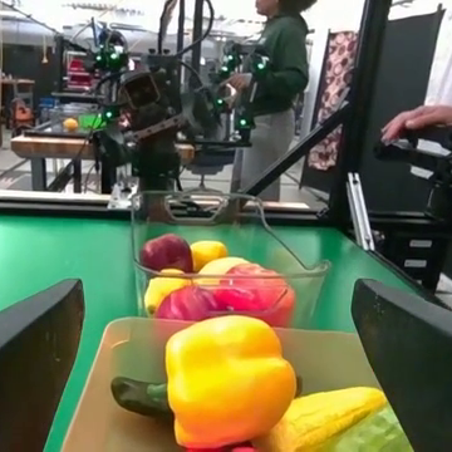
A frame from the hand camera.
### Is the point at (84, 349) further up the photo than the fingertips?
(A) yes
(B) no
(B) no

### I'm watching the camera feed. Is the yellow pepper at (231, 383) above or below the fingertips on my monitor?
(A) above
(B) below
(B) below

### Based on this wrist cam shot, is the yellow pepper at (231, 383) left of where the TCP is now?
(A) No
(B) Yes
(A) No

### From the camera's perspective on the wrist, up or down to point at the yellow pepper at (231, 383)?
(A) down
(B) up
(A) down

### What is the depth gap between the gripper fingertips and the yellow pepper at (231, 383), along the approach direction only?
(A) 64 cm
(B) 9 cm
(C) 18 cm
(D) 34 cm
(B) 9 cm

